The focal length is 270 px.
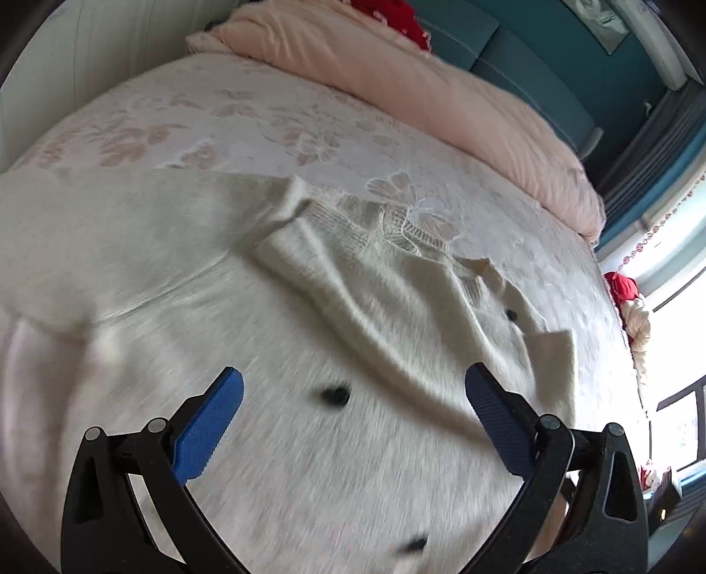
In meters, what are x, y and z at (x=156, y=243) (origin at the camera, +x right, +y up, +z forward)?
(-0.177, 0.039, 0.195)

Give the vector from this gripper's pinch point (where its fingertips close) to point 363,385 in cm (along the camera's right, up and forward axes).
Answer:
(0.8, -4.6, 8.5)

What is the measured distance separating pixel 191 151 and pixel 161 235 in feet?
0.428

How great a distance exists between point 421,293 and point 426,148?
423 millimetres

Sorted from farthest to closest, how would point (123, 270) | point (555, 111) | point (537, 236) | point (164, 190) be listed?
1. point (555, 111)
2. point (537, 236)
3. point (164, 190)
4. point (123, 270)

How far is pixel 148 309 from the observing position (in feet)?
0.557

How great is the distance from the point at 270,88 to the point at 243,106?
0.113 metres

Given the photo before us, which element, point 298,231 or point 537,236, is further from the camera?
point 537,236

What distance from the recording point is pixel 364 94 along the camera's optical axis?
52.1 centimetres

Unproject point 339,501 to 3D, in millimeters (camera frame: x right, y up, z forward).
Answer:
(-10, -160, 157)

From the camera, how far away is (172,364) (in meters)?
0.161

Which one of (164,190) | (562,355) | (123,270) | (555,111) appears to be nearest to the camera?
(123,270)

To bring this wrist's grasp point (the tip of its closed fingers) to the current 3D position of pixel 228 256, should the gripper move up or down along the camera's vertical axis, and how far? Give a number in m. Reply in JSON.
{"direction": "up", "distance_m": 0.063}

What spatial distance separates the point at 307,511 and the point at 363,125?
0.575 metres

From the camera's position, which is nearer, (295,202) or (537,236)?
(295,202)

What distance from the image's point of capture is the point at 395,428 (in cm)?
20.9

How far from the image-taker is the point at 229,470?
14.3 cm

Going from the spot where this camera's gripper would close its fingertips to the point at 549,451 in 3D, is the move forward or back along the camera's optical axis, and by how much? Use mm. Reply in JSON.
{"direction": "back", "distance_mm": 81}

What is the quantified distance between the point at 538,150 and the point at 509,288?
29.69 inches

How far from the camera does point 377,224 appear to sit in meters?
0.321

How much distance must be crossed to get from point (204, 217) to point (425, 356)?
0.246 metres

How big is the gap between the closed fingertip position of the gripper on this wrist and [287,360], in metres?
0.093

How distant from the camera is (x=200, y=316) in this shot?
0.618ft

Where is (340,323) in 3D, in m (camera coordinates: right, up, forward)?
(-0.010, -0.028, 0.214)

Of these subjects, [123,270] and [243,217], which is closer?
[123,270]

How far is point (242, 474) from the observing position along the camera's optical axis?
5.74 inches

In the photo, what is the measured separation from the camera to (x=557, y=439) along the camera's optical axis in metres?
0.052
